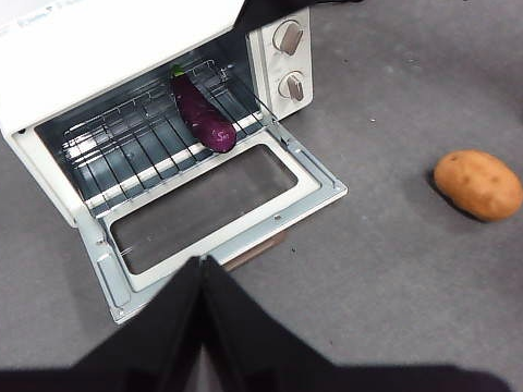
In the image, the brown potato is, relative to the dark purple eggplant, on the right.
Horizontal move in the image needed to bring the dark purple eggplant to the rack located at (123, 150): left.
